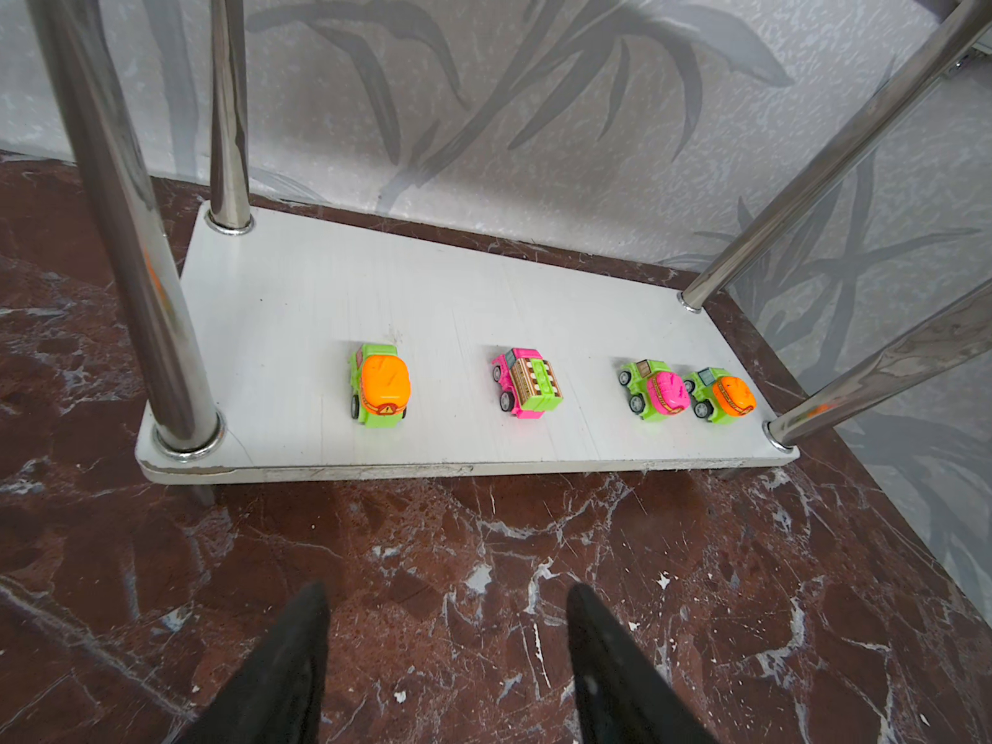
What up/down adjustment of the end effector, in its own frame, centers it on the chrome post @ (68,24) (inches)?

The gripper's vertical error to the chrome post @ (68,24), expressed in its own frame, is 4.2 in up.

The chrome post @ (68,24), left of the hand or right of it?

Left, that's it.

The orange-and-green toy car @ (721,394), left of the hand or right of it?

Right, that's it.

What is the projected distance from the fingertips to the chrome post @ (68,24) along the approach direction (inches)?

Around 1.4 in forward.

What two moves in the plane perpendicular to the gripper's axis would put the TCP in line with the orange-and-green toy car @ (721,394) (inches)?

It's 8.7 in right and 3.1 in down in the gripper's frame.

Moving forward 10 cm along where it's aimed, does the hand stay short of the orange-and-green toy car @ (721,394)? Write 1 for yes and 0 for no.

1

